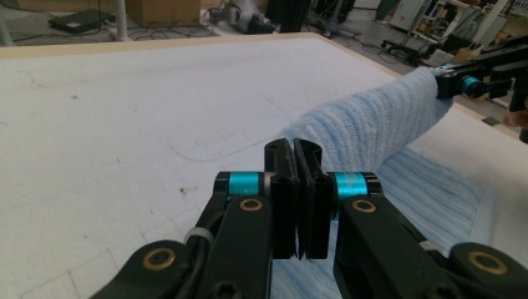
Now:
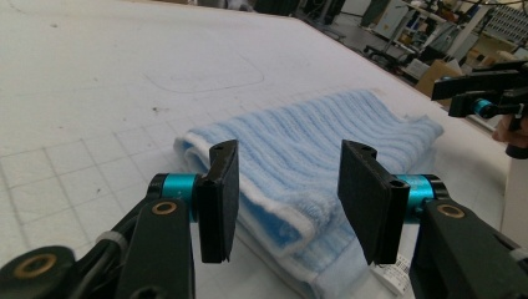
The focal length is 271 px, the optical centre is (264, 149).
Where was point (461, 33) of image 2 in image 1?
[487, 17]
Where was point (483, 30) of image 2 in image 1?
[510, 9]
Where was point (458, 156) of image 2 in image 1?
[519, 190]
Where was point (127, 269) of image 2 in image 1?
on the gripper
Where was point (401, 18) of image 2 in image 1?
[419, 7]
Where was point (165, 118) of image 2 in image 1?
[193, 201]
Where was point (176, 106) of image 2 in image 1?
[204, 181]
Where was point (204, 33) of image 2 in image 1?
[224, 74]
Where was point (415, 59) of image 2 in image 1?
[437, 49]
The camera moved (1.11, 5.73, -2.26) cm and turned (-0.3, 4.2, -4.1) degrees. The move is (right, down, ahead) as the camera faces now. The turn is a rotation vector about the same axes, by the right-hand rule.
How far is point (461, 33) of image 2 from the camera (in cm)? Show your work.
In image 1: (487, 17)
Lens distortion: small
Corrected for the turn = (487, 17) rotated by (0.3, -4.2, 4.1) degrees = (464, 37)
Shift in y = 37 - 33 = 4 px, too small to triangulate
Depth by eye ~ 295.8 cm
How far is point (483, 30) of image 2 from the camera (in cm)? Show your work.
In image 1: (510, 9)
Lens distortion: small
Corrected for the turn = (510, 9) rotated by (0.3, -4.2, 4.1) degrees = (485, 32)
Shift in x = 485 - 483 = 2 px, too small to triangulate
Depth by eye ~ 303.4 cm
